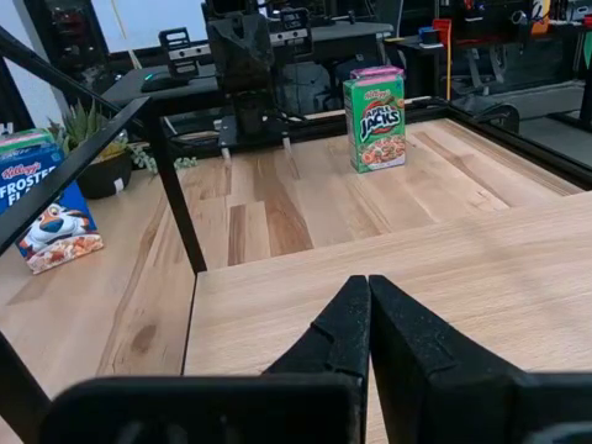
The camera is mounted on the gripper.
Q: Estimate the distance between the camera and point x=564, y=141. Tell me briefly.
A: Around 289.0 centimetres.
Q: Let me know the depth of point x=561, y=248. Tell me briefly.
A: Estimated at 27.8 centimetres.
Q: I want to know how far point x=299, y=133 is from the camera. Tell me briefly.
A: 74.4 centimetres, roughly.
